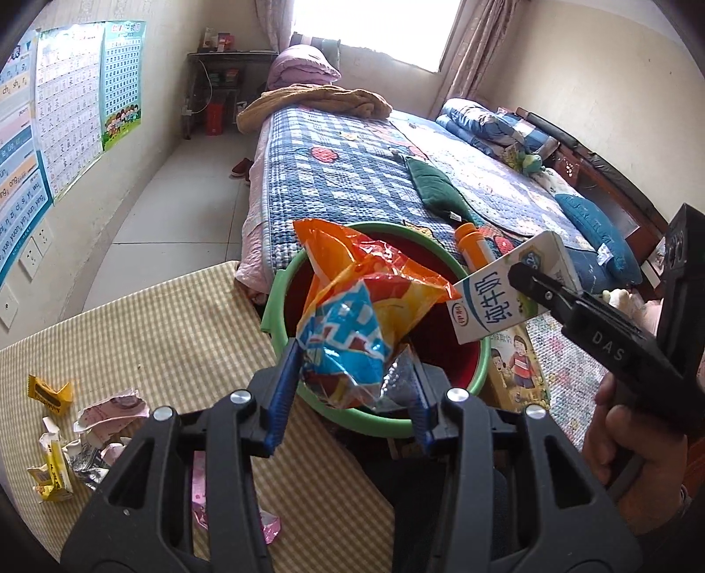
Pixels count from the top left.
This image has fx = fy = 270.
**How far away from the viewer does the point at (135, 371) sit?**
~24.1cm

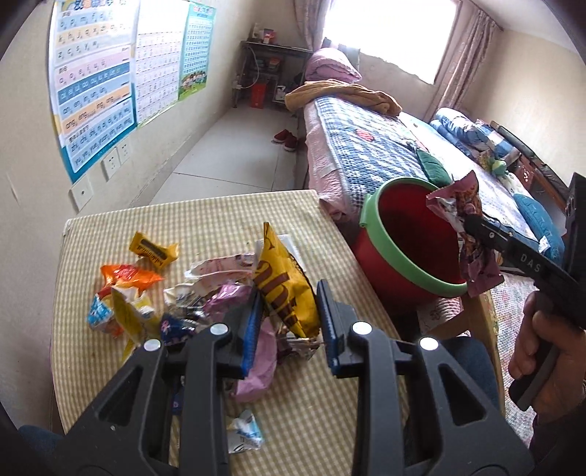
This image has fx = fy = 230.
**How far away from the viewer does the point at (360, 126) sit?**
~84.2cm

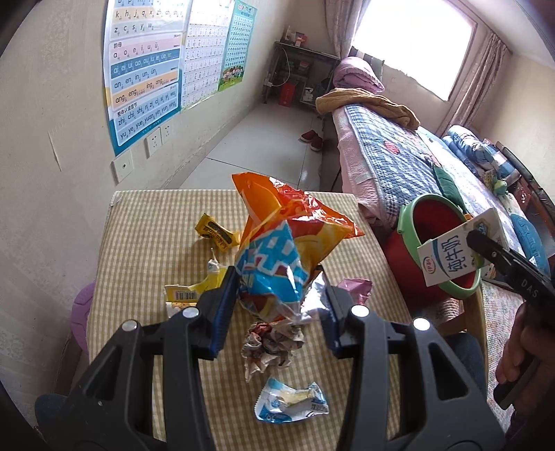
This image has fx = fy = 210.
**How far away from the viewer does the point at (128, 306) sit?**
~23.3cm

